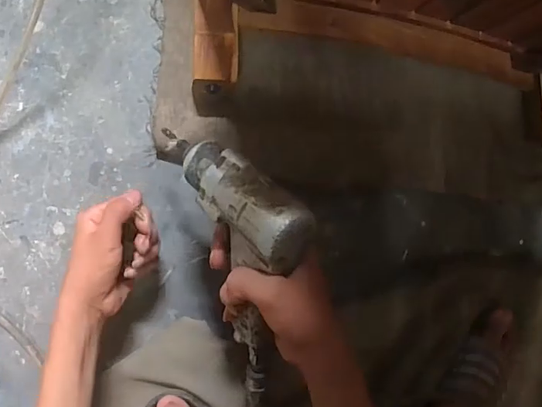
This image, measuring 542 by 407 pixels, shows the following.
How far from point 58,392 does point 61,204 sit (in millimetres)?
213

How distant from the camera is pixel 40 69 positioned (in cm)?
47.4

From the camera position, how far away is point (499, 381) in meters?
0.52

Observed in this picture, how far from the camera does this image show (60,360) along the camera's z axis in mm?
355

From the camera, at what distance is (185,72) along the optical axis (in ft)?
1.66

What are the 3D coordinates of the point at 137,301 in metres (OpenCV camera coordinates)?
(-0.144, 0.106, 0.493)

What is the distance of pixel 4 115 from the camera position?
46.1cm

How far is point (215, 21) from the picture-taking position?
18.54 inches

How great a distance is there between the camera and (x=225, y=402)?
0.49m

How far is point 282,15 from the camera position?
501 mm

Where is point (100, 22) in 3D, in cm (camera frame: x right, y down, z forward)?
(-18.1, -21.3, 49.0)

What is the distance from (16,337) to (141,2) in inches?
16.29

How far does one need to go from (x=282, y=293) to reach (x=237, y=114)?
242mm

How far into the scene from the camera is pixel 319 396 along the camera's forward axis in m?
0.36

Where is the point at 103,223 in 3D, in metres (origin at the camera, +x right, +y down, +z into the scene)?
(-0.143, 0.016, 0.389)
